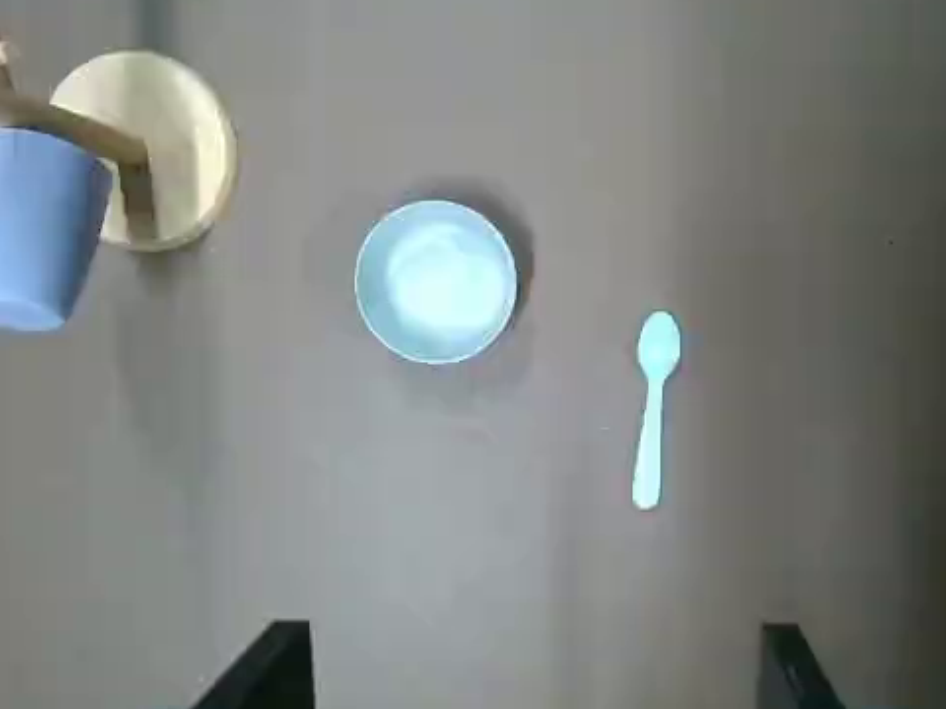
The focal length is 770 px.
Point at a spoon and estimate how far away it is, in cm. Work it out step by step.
Position in the image: (659, 339)
Edges: (654, 505), (660, 312)
Size in the image = √((660 − 654)² + (505 − 312)²) = 193 px
Physical size ≈ 15.7 cm
Distance = focal length × physical size ÷ size in the image = 770 × 15.7 ÷ 193 = 62.6 cm
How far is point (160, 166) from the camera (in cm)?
58.9
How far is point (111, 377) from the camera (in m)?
0.62
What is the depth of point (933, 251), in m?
0.60
